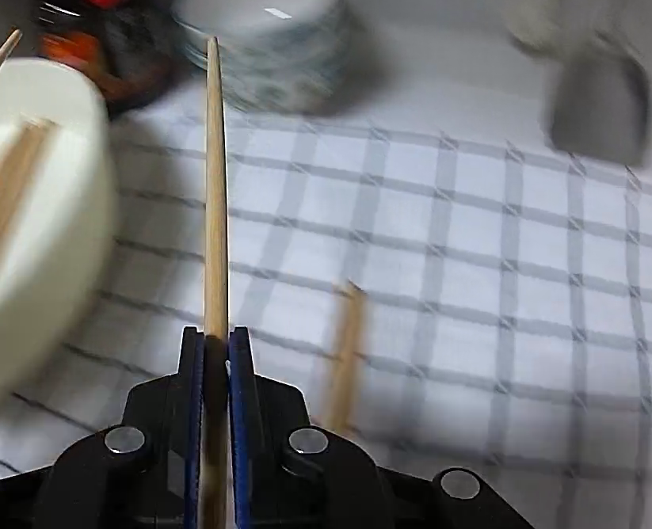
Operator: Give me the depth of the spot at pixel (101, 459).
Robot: Approximately 6.7 centimeters.
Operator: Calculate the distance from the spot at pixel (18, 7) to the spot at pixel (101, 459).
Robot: Approximately 48.7 centimeters.
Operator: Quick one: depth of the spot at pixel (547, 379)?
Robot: Approximately 24.1 centimeters.
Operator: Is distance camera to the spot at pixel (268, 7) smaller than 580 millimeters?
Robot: Yep.
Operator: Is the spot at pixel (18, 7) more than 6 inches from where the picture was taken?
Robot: Yep.
